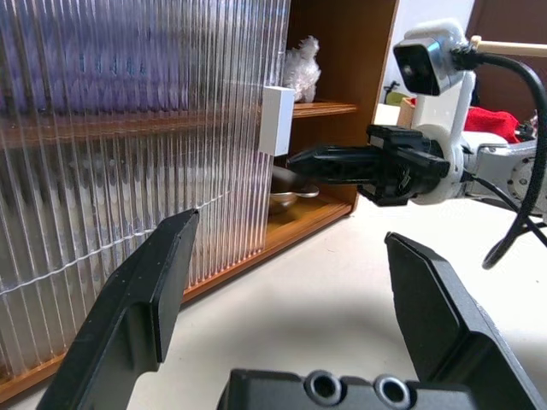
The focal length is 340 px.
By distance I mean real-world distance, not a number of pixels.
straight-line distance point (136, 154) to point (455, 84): 8.5 inches
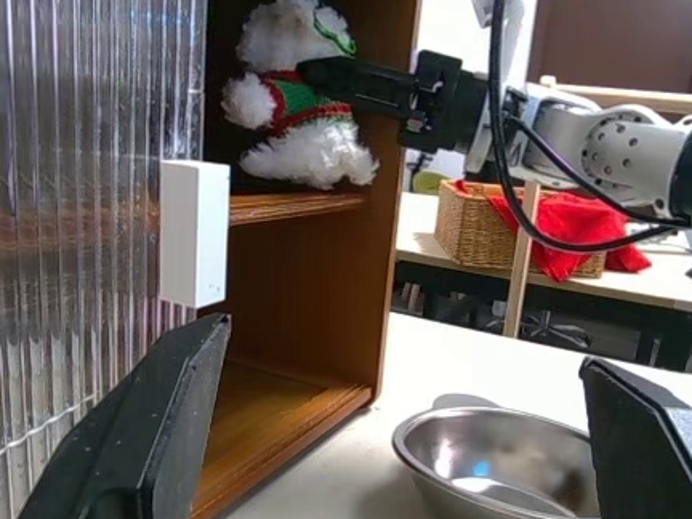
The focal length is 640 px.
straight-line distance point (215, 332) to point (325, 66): 13.2 inches
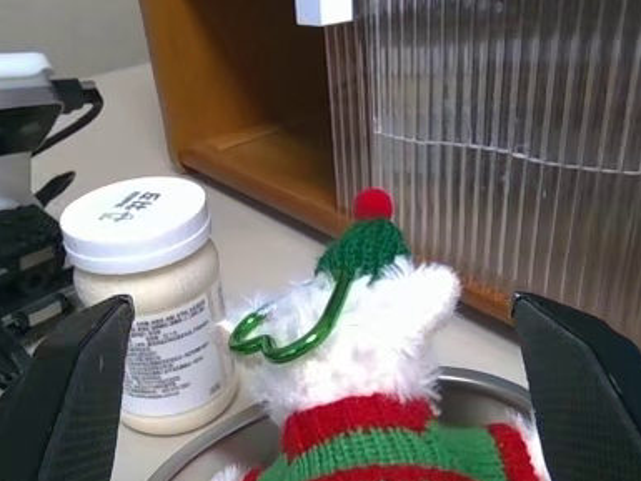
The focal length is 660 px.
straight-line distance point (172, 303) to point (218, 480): 2.8 inches
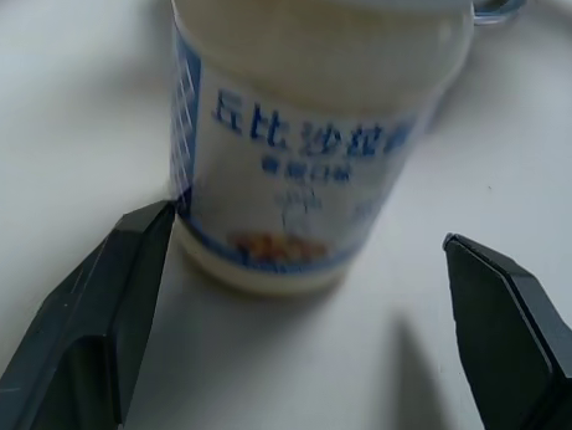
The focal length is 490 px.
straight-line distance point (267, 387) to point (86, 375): 2.0 inches
